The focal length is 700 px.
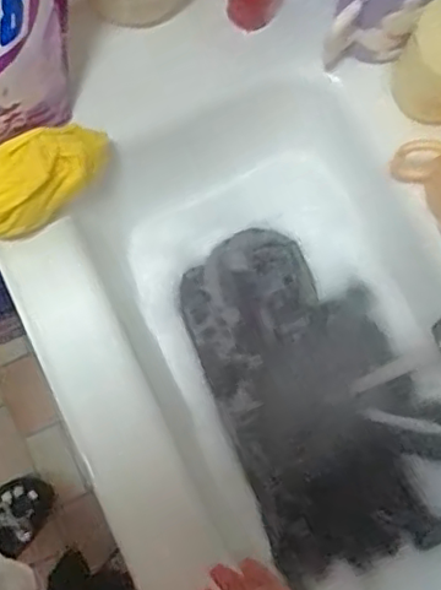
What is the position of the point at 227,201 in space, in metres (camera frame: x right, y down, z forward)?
(0.005, -0.097, 0.738)

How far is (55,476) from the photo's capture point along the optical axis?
1381 mm

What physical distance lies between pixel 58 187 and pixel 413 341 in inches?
15.08

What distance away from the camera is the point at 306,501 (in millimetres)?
669

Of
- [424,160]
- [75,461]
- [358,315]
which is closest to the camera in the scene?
[424,160]

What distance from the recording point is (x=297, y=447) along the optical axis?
676 millimetres

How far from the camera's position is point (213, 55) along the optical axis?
698mm

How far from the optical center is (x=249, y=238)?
2.383 feet

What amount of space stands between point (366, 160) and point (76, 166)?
0.305 metres

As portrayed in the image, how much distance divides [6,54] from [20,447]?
1.035 meters

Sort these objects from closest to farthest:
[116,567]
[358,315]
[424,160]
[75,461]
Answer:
[424,160] < [358,315] < [116,567] < [75,461]

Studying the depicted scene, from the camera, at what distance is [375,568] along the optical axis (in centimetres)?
66.1

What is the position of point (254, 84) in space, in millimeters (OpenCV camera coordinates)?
(31, -206, 700)

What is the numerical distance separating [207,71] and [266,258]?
19.2 centimetres

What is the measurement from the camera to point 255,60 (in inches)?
27.41

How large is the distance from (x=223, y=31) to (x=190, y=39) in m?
0.033

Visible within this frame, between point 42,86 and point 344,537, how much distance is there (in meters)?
0.489

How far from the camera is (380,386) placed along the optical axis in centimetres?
70.6

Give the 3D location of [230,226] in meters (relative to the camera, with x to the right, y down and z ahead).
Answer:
(0.009, -0.071, 0.738)

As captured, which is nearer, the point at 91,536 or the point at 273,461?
the point at 273,461

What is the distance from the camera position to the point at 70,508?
4.395 ft

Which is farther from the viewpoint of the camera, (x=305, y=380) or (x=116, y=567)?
(x=116, y=567)

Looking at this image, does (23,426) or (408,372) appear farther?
(23,426)
